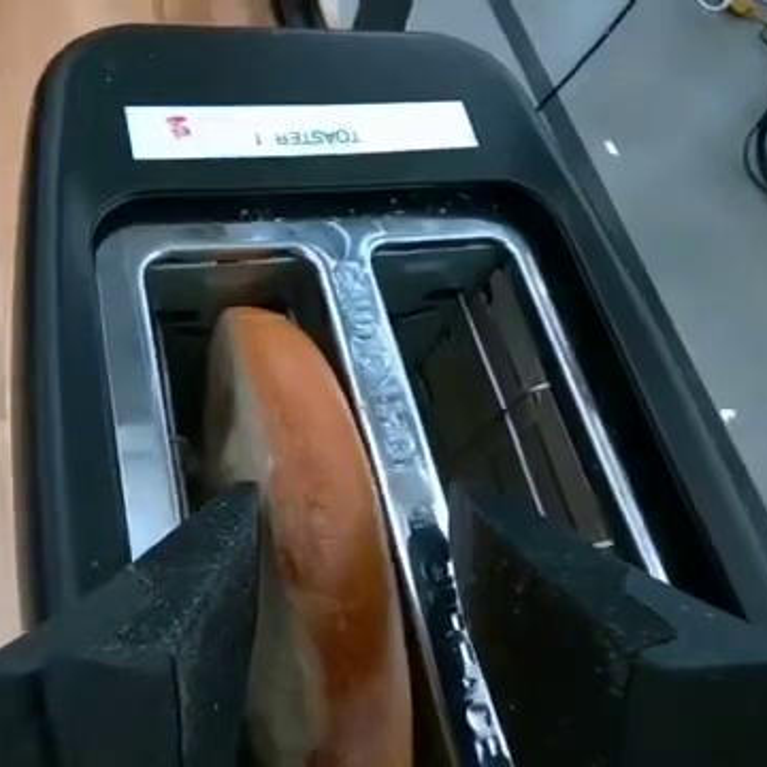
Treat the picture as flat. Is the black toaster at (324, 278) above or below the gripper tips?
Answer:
above
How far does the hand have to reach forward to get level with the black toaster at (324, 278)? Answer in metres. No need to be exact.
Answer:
about 0.04 metres
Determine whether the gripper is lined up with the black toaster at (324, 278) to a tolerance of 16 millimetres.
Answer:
no
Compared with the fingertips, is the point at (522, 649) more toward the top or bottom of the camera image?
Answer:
bottom
